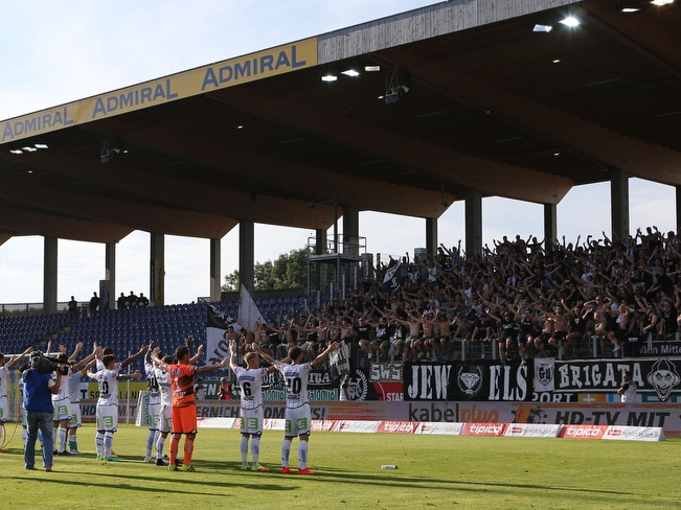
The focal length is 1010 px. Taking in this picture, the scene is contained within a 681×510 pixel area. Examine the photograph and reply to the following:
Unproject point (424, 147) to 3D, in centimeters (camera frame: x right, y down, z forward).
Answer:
(333, -426, 4007)

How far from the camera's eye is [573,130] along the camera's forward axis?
118ft

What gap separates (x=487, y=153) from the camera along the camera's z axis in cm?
4164

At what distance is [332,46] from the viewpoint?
2895 centimetres

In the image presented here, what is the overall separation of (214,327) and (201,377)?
7.33ft

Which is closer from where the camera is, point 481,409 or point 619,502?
point 619,502

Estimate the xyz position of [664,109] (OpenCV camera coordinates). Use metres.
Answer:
(10.98, -4.94, 34.15)

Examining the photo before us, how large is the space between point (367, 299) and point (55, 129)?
13.2 metres

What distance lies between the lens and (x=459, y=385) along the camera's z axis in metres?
29.4

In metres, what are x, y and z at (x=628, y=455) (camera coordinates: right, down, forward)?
(5.46, 3.80, 19.14)

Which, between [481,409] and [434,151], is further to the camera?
[434,151]

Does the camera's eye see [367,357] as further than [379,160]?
No

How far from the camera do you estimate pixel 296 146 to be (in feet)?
132

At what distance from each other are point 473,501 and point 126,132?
27248mm

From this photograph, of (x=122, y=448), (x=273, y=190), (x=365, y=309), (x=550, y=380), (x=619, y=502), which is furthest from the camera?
(x=273, y=190)

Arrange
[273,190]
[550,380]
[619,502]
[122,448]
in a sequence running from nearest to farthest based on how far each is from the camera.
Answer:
[619,502]
[122,448]
[550,380]
[273,190]

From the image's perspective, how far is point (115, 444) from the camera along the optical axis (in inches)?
944

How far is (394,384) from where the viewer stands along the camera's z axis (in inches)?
1228

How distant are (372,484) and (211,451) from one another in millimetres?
7572

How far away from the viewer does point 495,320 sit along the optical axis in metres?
30.8

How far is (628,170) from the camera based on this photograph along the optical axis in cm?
3890

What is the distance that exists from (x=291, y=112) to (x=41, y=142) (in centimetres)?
1089

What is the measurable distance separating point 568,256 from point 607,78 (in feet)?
21.8
